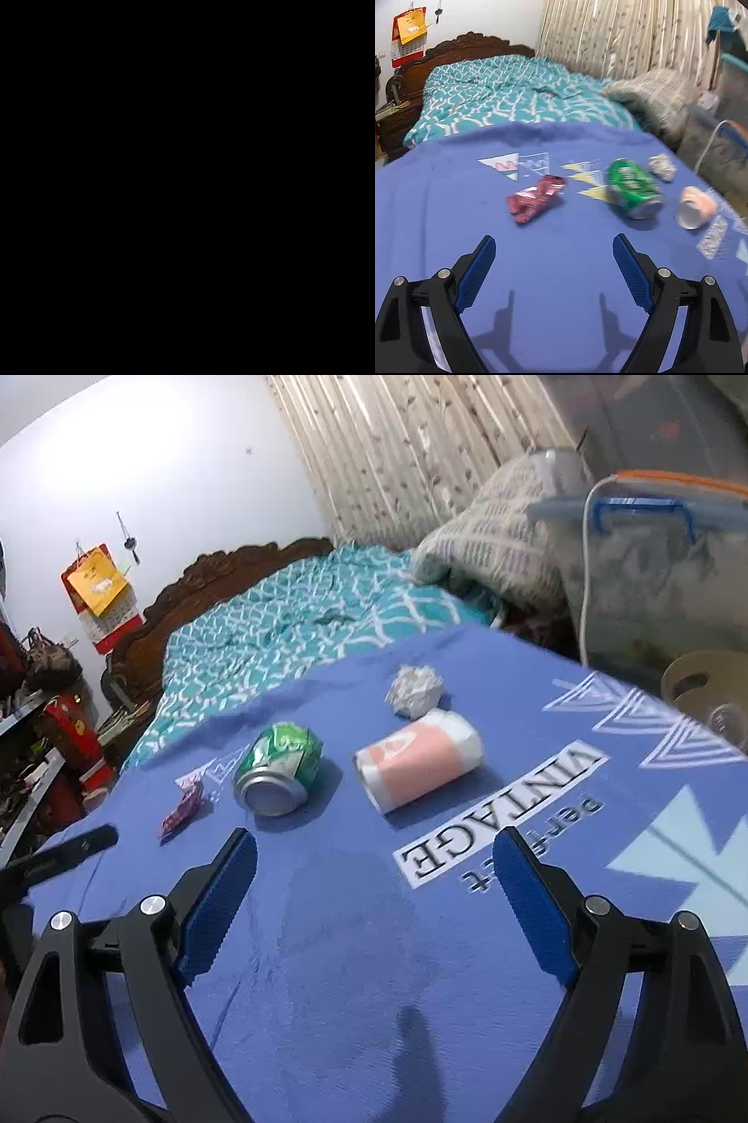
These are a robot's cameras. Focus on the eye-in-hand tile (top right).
(1) The white paper ball seen at <662, 166> — depth?
Solution: The camera is 351 mm from the white paper ball seen at <662, 166>.
(2) Compare the depth of the point at <487, 279> and the pink paper cup seen at <695, 208>. Which is farther?
Solution: It's the pink paper cup seen at <695, 208>.
(3) Is it the teal quilt seen at <509, 94> or the dented green can seen at <634, 187> that's farther from the camera?
Solution: It would be the teal quilt.
(4) I'd like the distance from the camera to the red crumpled wrapper seen at <536, 198>.
Solution: Roughly 235 mm.
(5) Of the point at <499, 335> and the blue cloth-covered table seen at <417, 218>, which sits deeper in the scene?
Solution: The blue cloth-covered table seen at <417, 218> is further.
(6) What's the range from the camera to the point at <622, 89>?
Solution: Its depth is about 675 mm.
